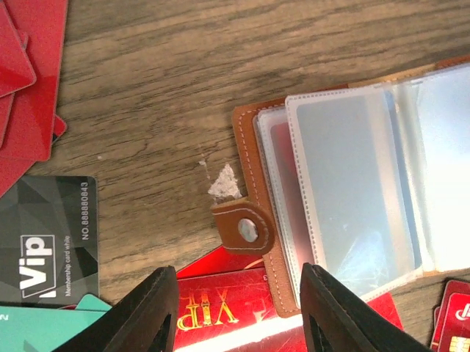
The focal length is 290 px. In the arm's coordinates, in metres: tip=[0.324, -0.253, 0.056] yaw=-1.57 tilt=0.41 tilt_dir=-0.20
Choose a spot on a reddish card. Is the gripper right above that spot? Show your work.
Reddish card: pixel (456, 325)
Where the gripper would land: (233, 254)
Offset right in the image ≈ 0.118 m
Offset up in the image ≈ -0.046 m
Image right, in the arm's axes = (cos(yaw), sin(yaw)) = (cos(-1.57), sin(-1.57)) = (0.001, -1.000)
Image up, in the arm's axes = (-sin(yaw), cos(yaw)) = (1.000, 0.001)
Move = offset right * image right + offset up * image up = 0.118 * (0.001, -1.000) + (-0.046) * (1.000, 0.001) = (-0.046, -0.118) m
Target = tip + move = (0.324, -0.253) + (-0.046, -0.118) = (0.278, -0.371) m
Length of the move = sqrt((-0.046)^2 + (-0.118)^2) = 0.127 m
Lined up (within 0.02 m)? 0.127 >= 0.02, so no
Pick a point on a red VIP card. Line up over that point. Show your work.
Red VIP card: pixel (40, 17)
Where the gripper would land: (233, 254)
Offset right in the image ≈ -0.084 m
Offset up in the image ≈ 0.106 m
Image right, in the arm's axes = (cos(yaw), sin(yaw)) = (cos(-1.57), sin(-1.57)) = (0.001, -1.000)
Image up, in the arm's axes = (-sin(yaw), cos(yaw)) = (1.000, 0.001)
Move = offset right * image right + offset up * image up = -0.084 * (0.001, -1.000) + 0.106 * (1.000, 0.001) = (0.106, 0.084) m
Target = tip + move = (0.324, -0.253) + (0.106, 0.084) = (0.430, -0.169) m
Length of the move = sqrt(0.106^2 + 0.084^2) = 0.135 m
Lined up already (within 0.02 m)? 0.135 >= 0.02, so no
